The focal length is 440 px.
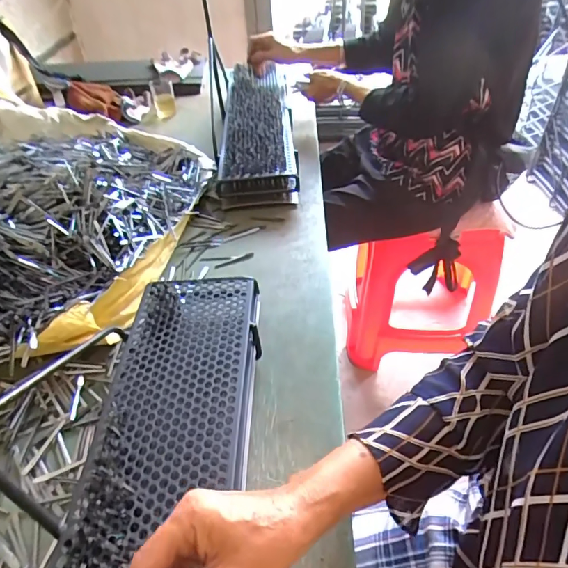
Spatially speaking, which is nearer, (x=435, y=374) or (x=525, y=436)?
(x=525, y=436)

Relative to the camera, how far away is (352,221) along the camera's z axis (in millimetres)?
973

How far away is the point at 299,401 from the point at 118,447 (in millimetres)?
207

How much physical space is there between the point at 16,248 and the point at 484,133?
2.749ft

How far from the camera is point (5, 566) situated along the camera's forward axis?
41.3 centimetres

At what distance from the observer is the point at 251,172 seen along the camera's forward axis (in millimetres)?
808

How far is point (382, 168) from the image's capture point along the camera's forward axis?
96.3 centimetres

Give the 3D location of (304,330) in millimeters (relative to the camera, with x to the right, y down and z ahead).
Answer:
(29, 66, 618)

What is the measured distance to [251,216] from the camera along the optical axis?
820 mm

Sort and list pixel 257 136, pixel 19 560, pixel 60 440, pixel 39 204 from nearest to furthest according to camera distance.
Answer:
pixel 19 560 < pixel 60 440 < pixel 39 204 < pixel 257 136

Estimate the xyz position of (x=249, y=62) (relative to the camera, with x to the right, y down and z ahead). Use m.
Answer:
(-0.096, -0.619, 1.236)

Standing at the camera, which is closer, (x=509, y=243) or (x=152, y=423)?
(x=152, y=423)

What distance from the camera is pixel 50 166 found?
2.549 feet

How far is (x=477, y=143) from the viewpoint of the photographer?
855mm

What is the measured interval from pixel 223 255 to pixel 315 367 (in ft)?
0.92

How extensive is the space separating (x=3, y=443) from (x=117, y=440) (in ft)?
0.61

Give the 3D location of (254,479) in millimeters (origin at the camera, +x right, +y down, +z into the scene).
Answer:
(-31, 203, 461)

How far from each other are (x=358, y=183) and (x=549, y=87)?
5.253ft

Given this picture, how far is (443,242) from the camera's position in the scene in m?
1.02

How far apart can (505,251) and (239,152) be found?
0.68m

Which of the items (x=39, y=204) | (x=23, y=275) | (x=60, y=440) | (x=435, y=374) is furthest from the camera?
(x=39, y=204)

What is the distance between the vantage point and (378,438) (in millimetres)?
329

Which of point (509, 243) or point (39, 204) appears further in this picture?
point (509, 243)
